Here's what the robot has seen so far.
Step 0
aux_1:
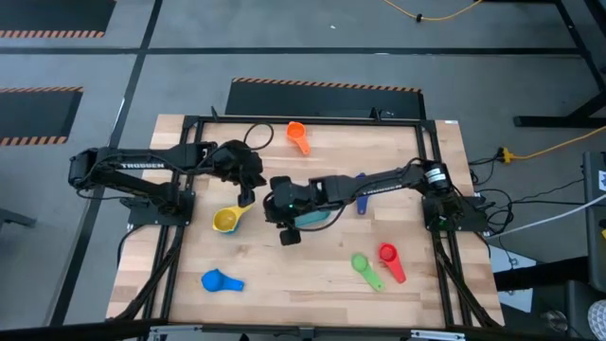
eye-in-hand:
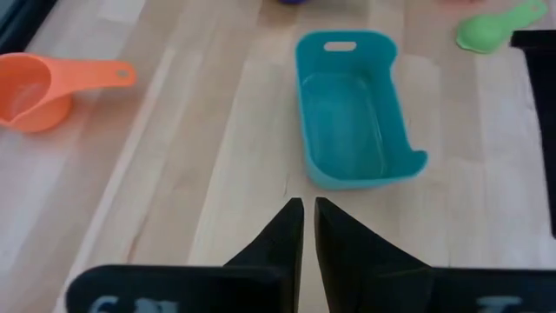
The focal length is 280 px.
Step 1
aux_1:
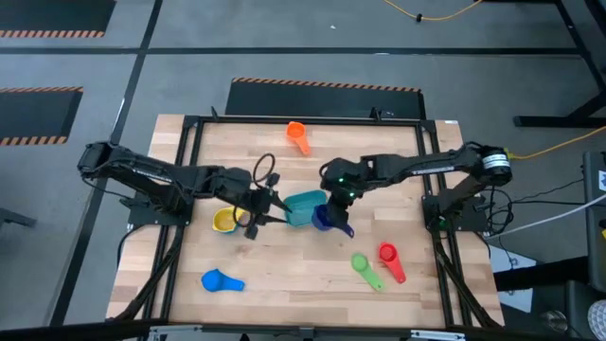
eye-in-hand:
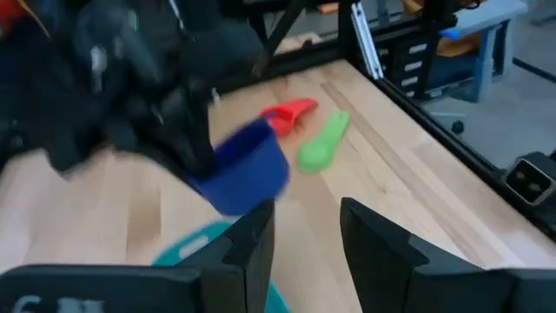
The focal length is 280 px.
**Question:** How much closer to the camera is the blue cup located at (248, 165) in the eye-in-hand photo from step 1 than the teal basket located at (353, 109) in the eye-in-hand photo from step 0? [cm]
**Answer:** 12.3 cm.

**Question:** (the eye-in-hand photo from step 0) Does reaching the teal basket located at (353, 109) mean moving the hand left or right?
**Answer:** Right.

